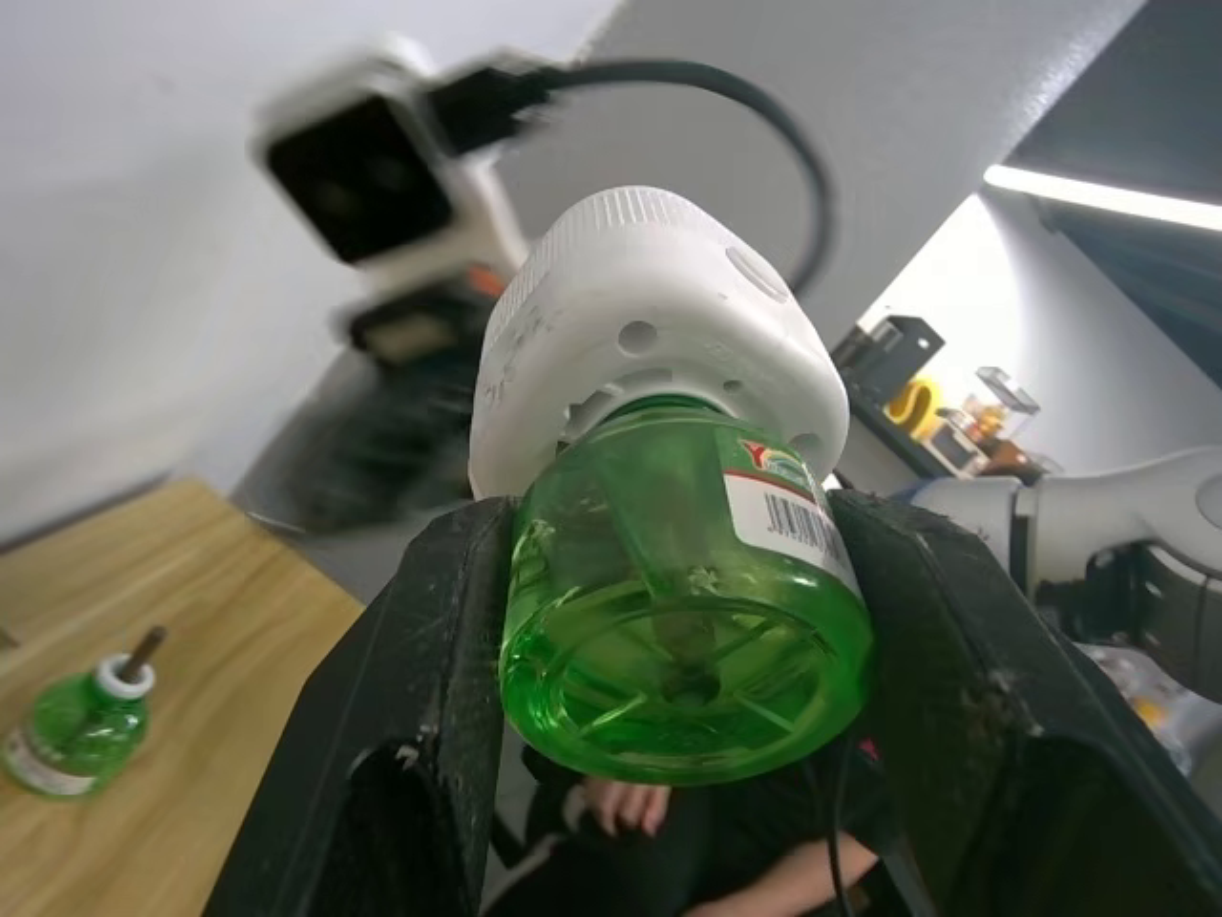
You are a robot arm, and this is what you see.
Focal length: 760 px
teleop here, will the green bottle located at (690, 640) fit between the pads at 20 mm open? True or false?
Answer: false
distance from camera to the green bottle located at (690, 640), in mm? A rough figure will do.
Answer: 77
